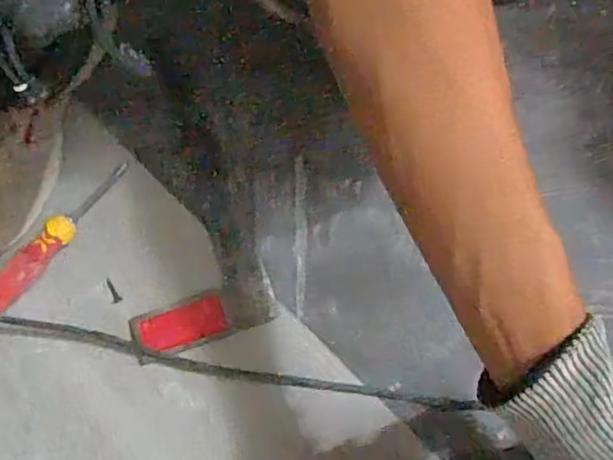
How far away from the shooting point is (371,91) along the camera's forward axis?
11.79 inches

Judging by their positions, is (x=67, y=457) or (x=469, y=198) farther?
(x=67, y=457)

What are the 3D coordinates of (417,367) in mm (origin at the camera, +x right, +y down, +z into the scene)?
(99, 122, 553)

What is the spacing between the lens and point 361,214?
0.589 m

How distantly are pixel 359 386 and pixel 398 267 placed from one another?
115mm

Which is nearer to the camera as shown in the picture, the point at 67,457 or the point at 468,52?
the point at 468,52

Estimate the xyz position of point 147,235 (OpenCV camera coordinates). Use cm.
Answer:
(-14.7, 0.5, 57.4)

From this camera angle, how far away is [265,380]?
539 mm

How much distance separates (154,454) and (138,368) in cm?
7.4

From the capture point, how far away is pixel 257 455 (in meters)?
0.530

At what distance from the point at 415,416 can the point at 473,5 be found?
365 mm

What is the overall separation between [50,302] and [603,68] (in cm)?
61.1

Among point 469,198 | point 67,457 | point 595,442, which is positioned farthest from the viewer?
point 67,457

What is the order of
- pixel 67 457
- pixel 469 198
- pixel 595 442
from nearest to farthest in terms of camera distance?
pixel 595 442, pixel 469 198, pixel 67 457

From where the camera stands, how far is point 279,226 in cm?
58.0

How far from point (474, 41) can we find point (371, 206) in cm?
31.0

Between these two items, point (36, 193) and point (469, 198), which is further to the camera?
point (36, 193)

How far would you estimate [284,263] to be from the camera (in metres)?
0.570

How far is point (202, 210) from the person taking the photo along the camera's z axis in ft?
1.911

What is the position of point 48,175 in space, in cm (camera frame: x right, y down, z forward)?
(-23.9, -5.1, 57.0)

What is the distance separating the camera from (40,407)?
54.0 cm

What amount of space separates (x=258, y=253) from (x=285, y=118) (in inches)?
5.25

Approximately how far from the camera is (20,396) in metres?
0.540
